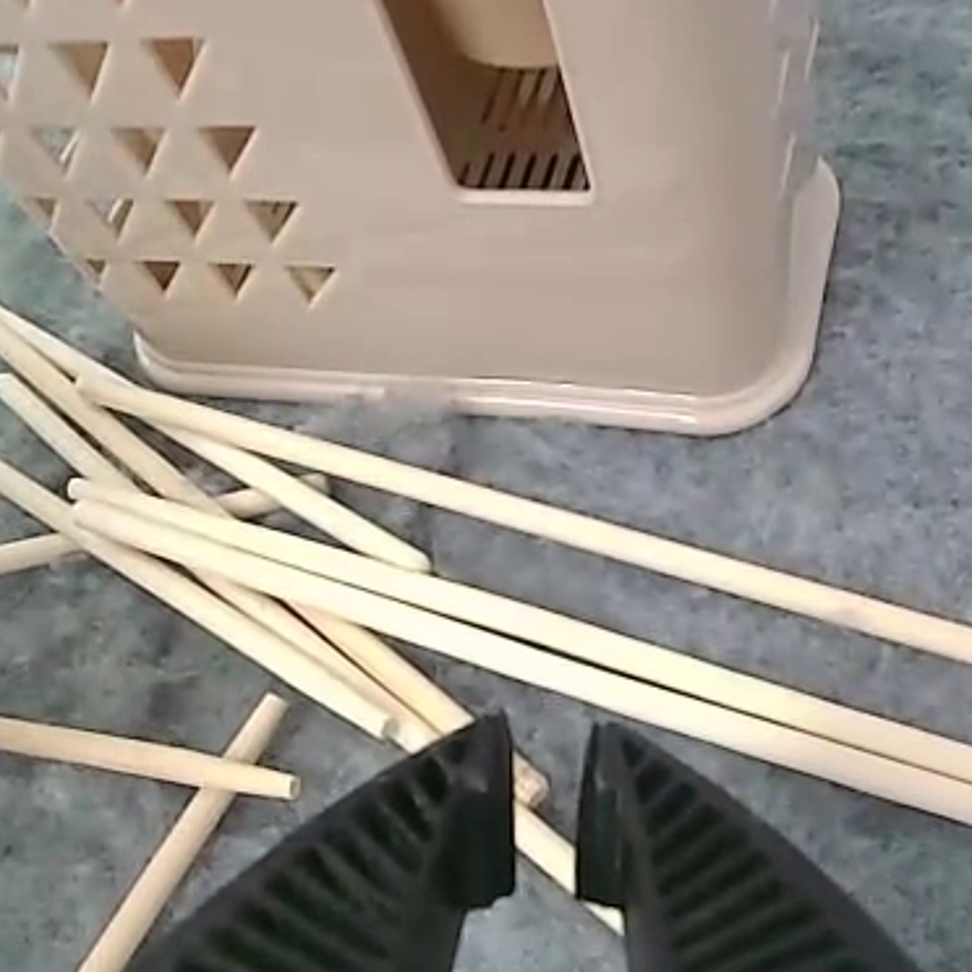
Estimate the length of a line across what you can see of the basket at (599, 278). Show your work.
Actual size ≈ 15.0 cm
Opposite edges: (11, 184), (837, 184)
Size in the image = 837 − 11 = 826 px
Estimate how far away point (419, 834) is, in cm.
11.1
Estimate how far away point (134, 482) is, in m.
0.23
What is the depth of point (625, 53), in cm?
14.9
